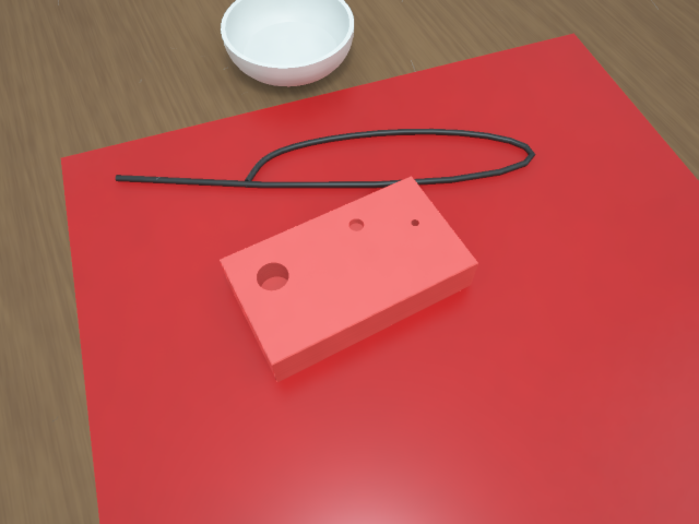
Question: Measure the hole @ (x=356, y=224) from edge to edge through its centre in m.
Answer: 0.008m.

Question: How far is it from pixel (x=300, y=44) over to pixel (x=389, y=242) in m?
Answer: 0.184m.

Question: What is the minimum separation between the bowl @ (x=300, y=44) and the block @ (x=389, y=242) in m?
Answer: 0.101m.

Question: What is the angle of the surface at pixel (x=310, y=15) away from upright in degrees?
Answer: 38 degrees.

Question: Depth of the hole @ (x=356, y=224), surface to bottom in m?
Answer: 0.004m.

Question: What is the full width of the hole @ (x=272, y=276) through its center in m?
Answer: 0.016m.

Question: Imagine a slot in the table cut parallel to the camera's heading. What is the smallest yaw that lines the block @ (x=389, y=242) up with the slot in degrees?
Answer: 62 degrees.

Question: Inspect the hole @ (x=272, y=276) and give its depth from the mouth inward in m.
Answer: 0.014m.

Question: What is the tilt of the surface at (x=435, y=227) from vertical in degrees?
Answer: 90 degrees.

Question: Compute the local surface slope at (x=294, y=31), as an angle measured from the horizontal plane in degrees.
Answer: 0 degrees.

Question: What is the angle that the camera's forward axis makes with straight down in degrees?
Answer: 31 degrees.

